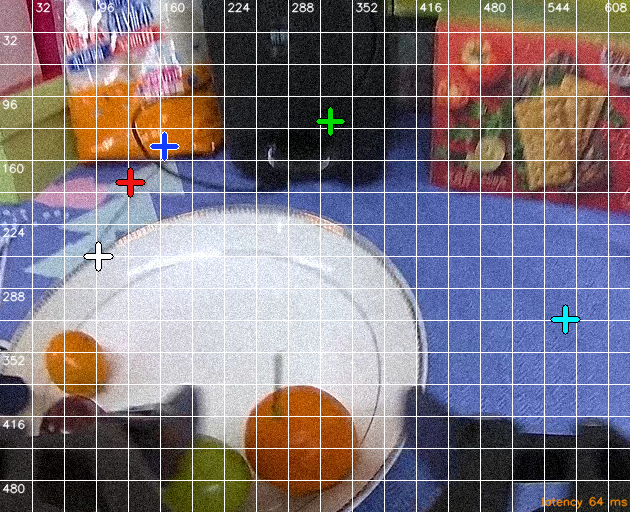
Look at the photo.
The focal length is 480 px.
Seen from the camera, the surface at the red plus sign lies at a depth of 37.7 centimeters.
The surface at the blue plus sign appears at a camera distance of 38.4 centimeters.
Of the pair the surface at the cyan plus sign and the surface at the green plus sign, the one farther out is the surface at the green plus sign.
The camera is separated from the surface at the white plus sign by 25.8 centimeters.
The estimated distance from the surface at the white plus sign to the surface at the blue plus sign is 15.5 centimeters.
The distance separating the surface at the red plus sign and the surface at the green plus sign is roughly 17.7 centimeters.
